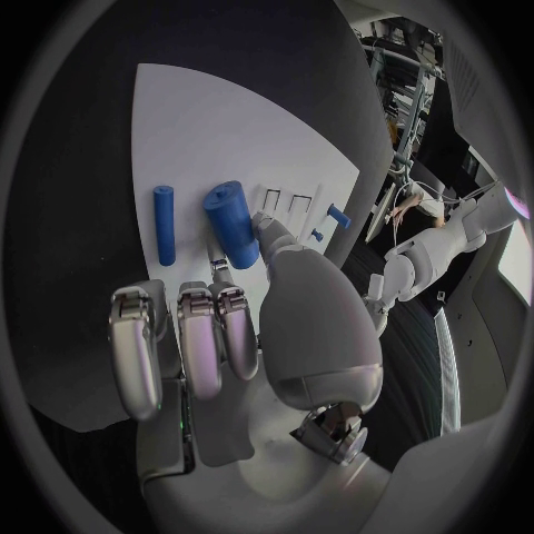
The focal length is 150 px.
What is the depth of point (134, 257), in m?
0.10
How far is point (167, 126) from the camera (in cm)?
6.9
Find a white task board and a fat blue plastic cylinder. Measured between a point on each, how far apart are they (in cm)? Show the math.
White task board: at (213, 124), depth ~ 8.8 cm
Fat blue plastic cylinder: at (231, 223), depth ~ 11.5 cm
Offset across the image ~ 5.8 cm
Depth offset = 11.5 - 8.8 = 2.7 cm
Total distance = sqrt(offset across the image**2 + depth offset**2) = sqrt(5.8**2 + 2.7**2) = 6.4 cm
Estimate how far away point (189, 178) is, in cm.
9.9
